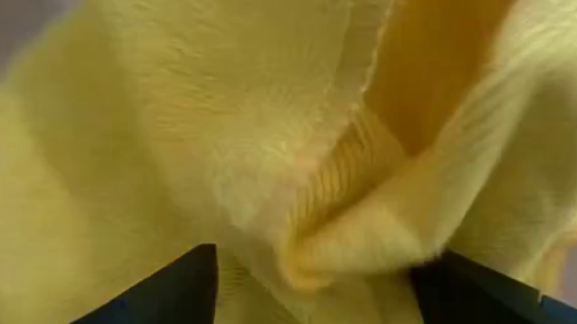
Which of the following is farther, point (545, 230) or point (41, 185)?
point (41, 185)

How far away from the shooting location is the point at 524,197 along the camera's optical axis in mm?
95

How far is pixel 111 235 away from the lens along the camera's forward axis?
12.3 cm

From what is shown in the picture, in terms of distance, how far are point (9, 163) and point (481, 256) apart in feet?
0.443

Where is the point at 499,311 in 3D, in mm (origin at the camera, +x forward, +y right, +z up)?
(70, 36, -26)

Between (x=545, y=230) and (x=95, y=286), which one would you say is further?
(x=95, y=286)

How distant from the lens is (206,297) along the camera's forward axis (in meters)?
0.091

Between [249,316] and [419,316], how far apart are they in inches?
1.78

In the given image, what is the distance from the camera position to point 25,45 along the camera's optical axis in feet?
0.428

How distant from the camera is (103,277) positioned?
12.3 centimetres

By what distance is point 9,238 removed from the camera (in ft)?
0.403

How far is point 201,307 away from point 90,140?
6.7cm

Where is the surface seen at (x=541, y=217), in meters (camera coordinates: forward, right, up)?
(0.095, 0.058, -0.013)

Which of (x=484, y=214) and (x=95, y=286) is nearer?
(x=484, y=214)

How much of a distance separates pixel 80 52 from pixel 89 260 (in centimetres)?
6.2

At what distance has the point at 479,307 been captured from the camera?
7.6 centimetres

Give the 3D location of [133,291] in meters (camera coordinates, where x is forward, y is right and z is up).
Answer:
(0.074, -0.028, -0.024)

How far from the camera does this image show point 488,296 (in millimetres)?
74

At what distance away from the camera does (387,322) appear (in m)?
0.105

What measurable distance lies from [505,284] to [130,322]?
0.223 feet

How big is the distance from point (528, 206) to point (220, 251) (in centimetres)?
7.7
